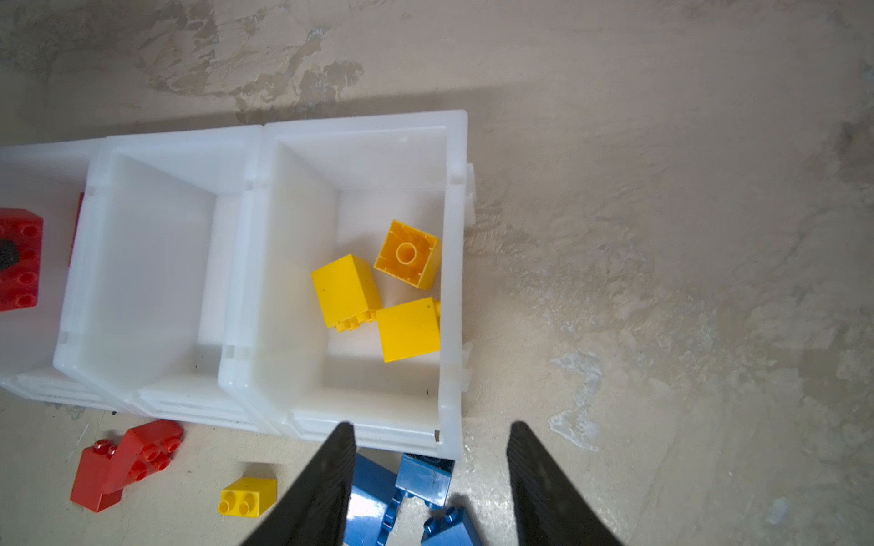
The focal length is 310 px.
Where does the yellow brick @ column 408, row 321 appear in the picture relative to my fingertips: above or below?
Above
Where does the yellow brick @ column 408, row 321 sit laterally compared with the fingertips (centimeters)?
1.4 cm to the left
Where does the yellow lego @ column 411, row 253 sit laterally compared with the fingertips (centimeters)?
1.2 cm to the left
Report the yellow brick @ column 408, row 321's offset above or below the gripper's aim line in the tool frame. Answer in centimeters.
3.0 cm down
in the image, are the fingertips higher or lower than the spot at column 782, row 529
Higher
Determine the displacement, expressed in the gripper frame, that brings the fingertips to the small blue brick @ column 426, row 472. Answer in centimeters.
0.2 cm to the left, 10.1 cm down, 5.3 cm forward
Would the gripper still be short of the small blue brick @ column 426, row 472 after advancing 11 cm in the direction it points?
No
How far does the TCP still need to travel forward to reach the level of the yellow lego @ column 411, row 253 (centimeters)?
Approx. 12.3 cm
